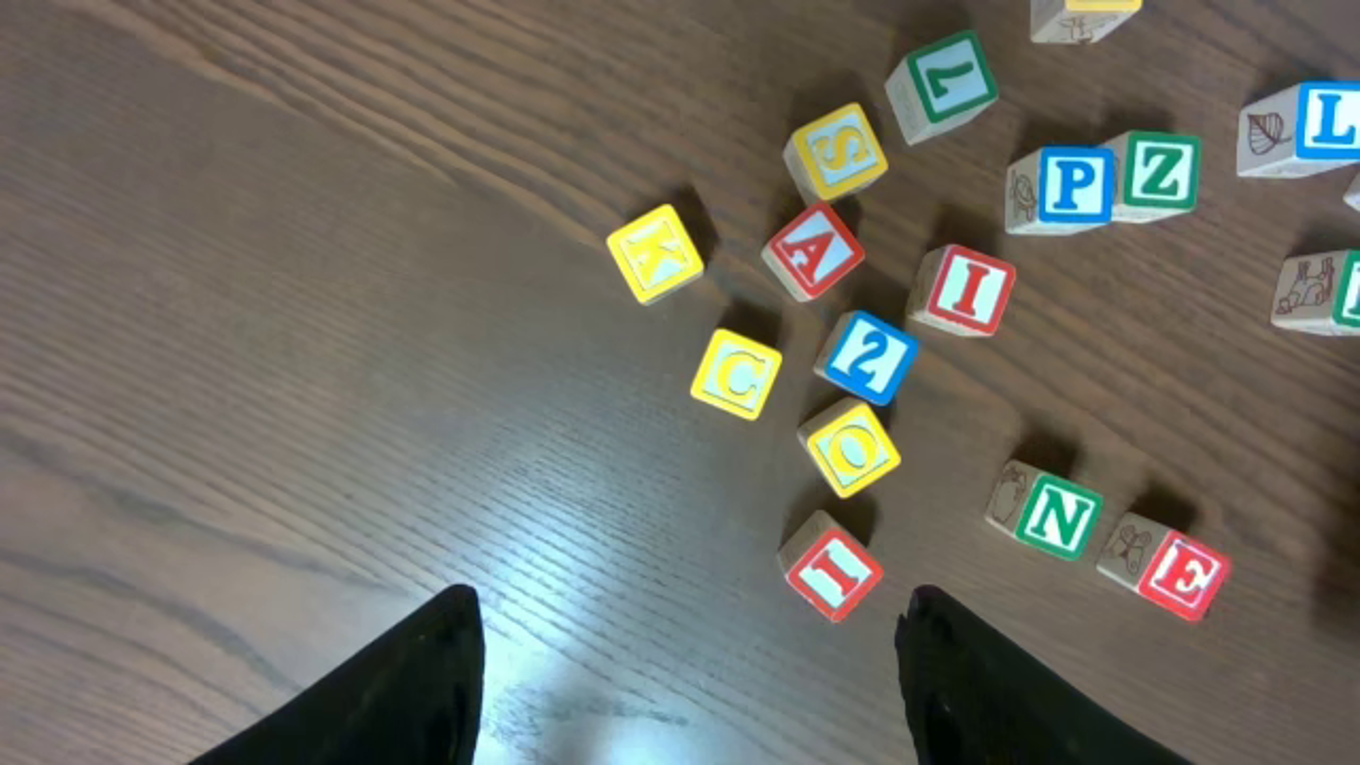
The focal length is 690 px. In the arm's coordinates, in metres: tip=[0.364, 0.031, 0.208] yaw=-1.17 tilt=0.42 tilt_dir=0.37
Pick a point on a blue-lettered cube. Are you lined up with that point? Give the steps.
Blue-lettered cube: at (865, 358)
Going straight down, the gripper lands at: (676, 441)
Error right in the picture ~ 0.076 m
Error up in the picture ~ 0.038 m
Picture right, in the arm's axes = (cos(yaw), sin(yaw)) = (cos(-1.17), sin(-1.17)) = (0.390, -0.921)
Picture up, in the arm's axes = (-sin(yaw), cos(yaw)) = (0.921, 0.390)
Move = error right * picture right + error up * picture up = 0.076 * (0.390, -0.921) + 0.038 * (0.921, 0.390) = (0.065, -0.055) m
Target = tip + move = (0.364, 0.031) + (0.065, -0.055) = (0.429, -0.024) m
Length of the move = sqrt(0.065**2 + (-0.055)**2) = 0.085 m
Lined up (within 0.02 m)? 0.085 >= 0.02, so no
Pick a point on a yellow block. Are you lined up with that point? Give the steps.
Yellow block: at (653, 251)
Going straight down, the gripper lands at: (676, 441)
Error right in the picture ~ -0.010 m
Error up in the picture ~ 0.080 m
Picture right, in the arm's axes = (cos(yaw), sin(yaw)) = (cos(-1.17), sin(-1.17)) = (0.390, -0.921)
Picture up, in the arm's axes = (-sin(yaw), cos(yaw)) = (0.921, 0.390)
Move = error right * picture right + error up * picture up = -0.010 * (0.390, -0.921) + 0.080 * (0.921, 0.390) = (0.070, 0.040) m
Target = tip + move = (0.364, 0.031) + (0.070, 0.040) = (0.434, 0.071) m
Length of the move = sqrt(0.070**2 + 0.040**2) = 0.081 m
Lined up (within 0.02 m)? 0.081 >= 0.02, so no
